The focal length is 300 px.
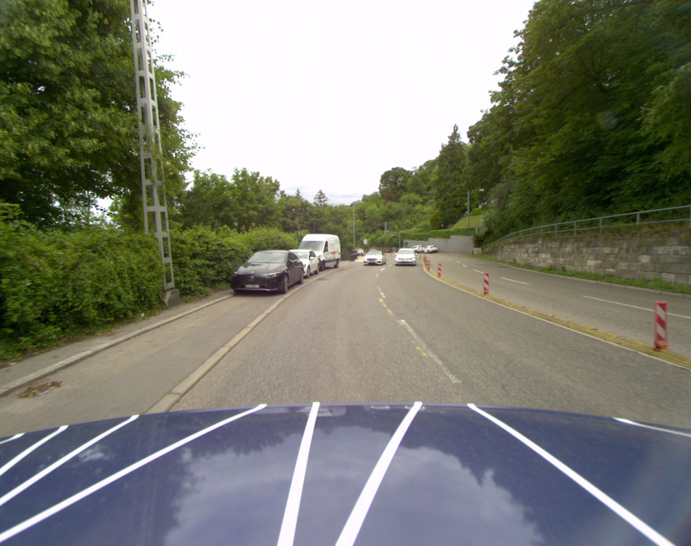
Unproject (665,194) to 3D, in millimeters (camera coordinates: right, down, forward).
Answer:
(13149, -3319, 13736)

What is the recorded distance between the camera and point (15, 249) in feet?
13.2

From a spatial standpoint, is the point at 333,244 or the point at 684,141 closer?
the point at 684,141

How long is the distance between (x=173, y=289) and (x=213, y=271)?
2.74 metres

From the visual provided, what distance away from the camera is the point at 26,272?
3877 millimetres

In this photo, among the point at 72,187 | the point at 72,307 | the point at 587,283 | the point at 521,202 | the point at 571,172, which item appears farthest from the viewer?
the point at 521,202

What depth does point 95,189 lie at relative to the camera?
885cm

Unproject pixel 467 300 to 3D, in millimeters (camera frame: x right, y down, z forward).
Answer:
(3636, 805, 9747)

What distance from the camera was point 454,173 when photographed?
72.6 meters

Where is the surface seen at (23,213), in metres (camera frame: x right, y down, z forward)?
(-7.73, -1.41, 6.41)

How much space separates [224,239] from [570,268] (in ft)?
57.6

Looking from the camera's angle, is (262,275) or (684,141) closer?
(262,275)

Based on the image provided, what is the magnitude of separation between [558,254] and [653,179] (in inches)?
219

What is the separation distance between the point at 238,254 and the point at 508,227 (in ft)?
104

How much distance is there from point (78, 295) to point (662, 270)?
17.1m

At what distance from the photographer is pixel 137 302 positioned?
6.15m

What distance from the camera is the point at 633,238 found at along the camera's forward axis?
13.0 metres

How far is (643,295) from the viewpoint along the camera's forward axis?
11.8 meters

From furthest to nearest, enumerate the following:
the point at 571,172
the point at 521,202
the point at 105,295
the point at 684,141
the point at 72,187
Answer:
1. the point at 521,202
2. the point at 571,172
3. the point at 684,141
4. the point at 72,187
5. the point at 105,295

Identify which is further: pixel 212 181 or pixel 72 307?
pixel 212 181

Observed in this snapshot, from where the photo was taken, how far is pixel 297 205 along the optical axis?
45519 millimetres

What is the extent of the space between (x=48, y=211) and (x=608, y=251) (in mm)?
21030

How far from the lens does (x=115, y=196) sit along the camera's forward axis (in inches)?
306
